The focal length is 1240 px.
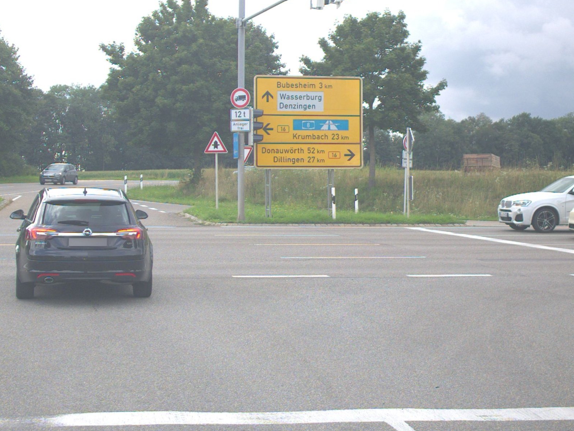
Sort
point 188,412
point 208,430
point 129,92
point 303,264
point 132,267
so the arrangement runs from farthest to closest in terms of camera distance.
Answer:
point 129,92
point 303,264
point 132,267
point 188,412
point 208,430

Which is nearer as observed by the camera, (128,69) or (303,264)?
(303,264)

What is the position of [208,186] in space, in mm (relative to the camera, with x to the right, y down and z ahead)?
(-4272, -1562, 67140)

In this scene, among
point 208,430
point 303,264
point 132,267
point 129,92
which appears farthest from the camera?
point 129,92

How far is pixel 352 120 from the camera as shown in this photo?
38256mm

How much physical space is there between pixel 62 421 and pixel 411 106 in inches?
1864

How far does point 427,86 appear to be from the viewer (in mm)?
54379

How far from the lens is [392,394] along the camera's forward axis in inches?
383

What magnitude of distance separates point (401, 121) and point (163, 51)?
17.4 m

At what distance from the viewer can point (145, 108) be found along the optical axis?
66.7m

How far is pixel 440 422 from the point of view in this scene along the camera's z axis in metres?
8.55

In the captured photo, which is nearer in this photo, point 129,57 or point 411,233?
point 411,233

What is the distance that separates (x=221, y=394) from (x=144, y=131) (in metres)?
59.3

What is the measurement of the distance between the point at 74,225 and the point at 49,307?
3.62 ft

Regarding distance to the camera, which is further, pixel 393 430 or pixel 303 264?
pixel 303 264

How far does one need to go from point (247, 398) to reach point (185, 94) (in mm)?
57966

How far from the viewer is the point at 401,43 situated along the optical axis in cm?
5475

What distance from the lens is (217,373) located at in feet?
34.9

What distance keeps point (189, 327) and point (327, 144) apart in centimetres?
2462

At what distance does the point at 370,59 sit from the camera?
53752mm

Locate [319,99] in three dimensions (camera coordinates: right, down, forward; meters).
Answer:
(1.02, -3.52, 38.06)

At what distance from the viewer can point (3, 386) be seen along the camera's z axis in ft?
32.5

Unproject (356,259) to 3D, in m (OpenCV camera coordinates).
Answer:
(1.35, 0.84, 24.13)
